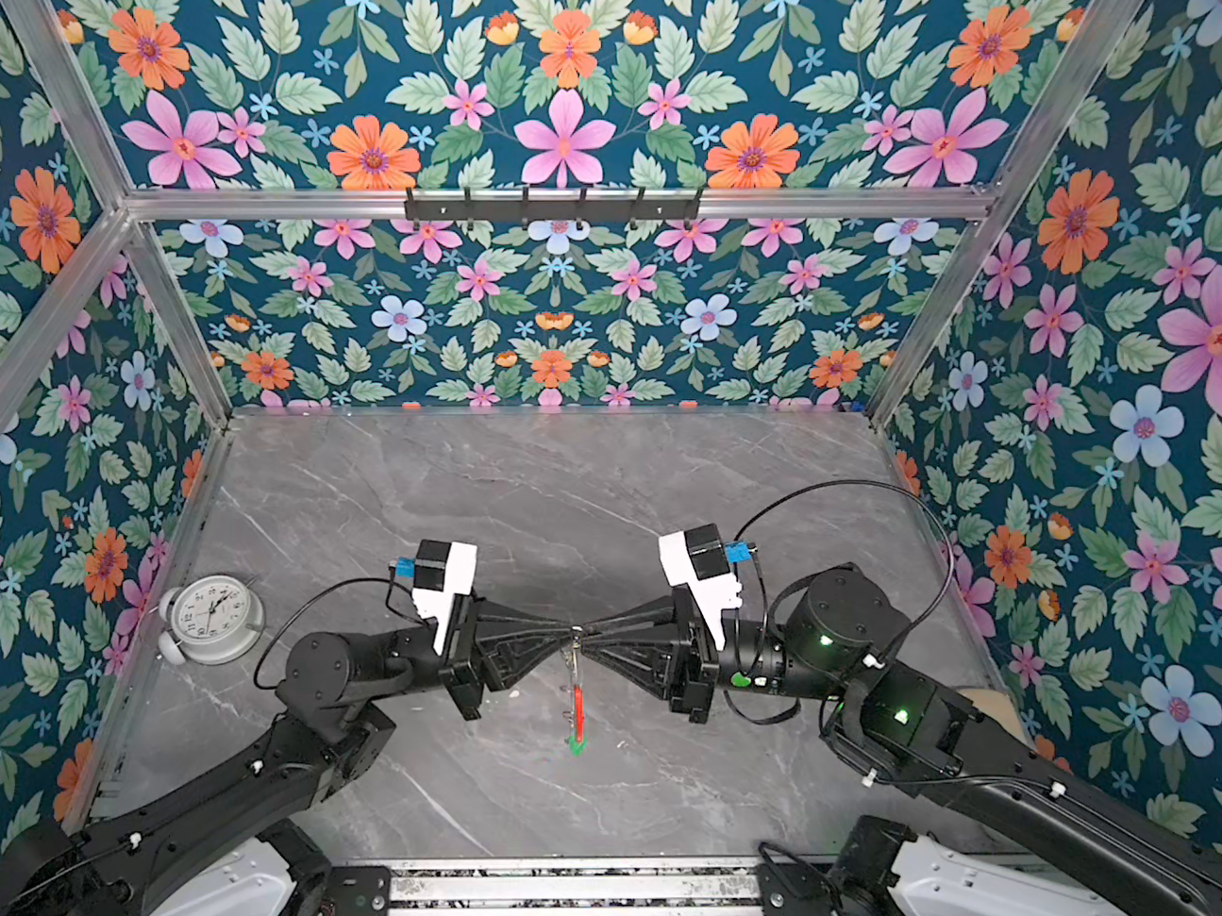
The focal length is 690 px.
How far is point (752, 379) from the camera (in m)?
1.23
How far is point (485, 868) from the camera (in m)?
0.78
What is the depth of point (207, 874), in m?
0.58
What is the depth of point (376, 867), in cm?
78.0
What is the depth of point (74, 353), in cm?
88.0
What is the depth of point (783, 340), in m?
1.16
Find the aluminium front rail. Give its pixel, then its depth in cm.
(665, 905), 76.3 cm
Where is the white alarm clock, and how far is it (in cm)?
(206, 620), 92.7 cm
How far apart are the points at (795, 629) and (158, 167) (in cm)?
95.7
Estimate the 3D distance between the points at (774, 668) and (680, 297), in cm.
70.5
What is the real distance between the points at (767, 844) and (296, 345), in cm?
98.9
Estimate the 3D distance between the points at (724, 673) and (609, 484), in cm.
60.2
